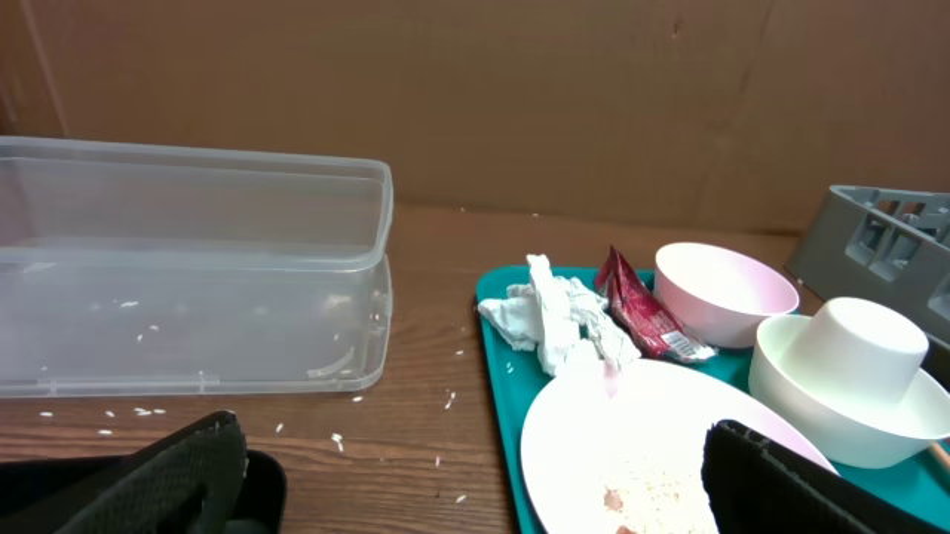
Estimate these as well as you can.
### Bucketing x into two bins where bin 0 is the left half, which does the white plate @ <671, 401> fall in, column 0 or column 1?
column 1

### To shove the white plate @ <671, 401> toward the middle of the image, which side of it do you press on, left or right?
right

